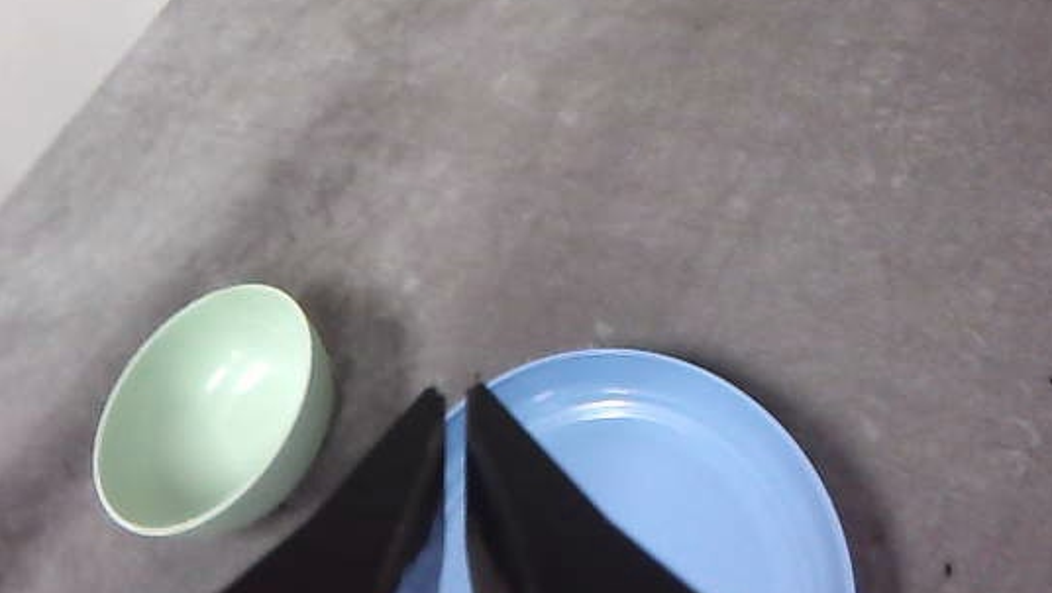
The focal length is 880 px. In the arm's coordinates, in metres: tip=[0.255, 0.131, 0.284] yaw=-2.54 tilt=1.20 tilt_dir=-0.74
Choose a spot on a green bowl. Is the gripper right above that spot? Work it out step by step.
Green bowl: at (210, 413)
Where the gripper would land: below the picture
Gap right in the picture: about -0.288 m
Gap up in the picture: about 0.203 m
Picture right, in the arm's axes = (cos(yaw), sin(yaw)) = (cos(-2.54), sin(-2.54)) = (-0.824, -0.566)
Picture up, in the arm's axes = (-sin(yaw), cos(yaw)) = (0.566, -0.824)
Move = gap right * picture right + gap up * picture up = -0.288 * (-0.824, -0.566) + 0.203 * (0.566, -0.824) = (0.352, -0.004) m
Goal = tip + move = (0.255, 0.131) + (0.352, -0.004) = (0.607, 0.127) m
Length of the move = sqrt(0.352^2 + (-0.004)^2) = 0.352 m
Lined up (within 0.02 m)? 0.352 >= 0.02, so no
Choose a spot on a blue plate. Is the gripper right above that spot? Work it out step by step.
Blue plate: at (672, 503)
Where the gripper would land: below the picture
Gap right in the picture: about -0.039 m
Gap up in the picture: about 0.101 m
Picture right, in the arm's axes = (cos(yaw), sin(yaw)) = (cos(-2.54), sin(-2.54)) = (-0.824, -0.566)
Picture up, in the arm's axes = (-sin(yaw), cos(yaw)) = (0.566, -0.824)
Move = gap right * picture right + gap up * picture up = -0.039 * (-0.824, -0.566) + 0.101 * (0.566, -0.824) = (0.089, -0.061) m
Goal = tip + move = (0.255, 0.131) + (0.089, -0.061) = (0.344, 0.070) m
Length of the move = sqrt(0.089^2 + (-0.061)^2) = 0.108 m
Lined up (within 0.02 m)? 0.108 >= 0.02, so no
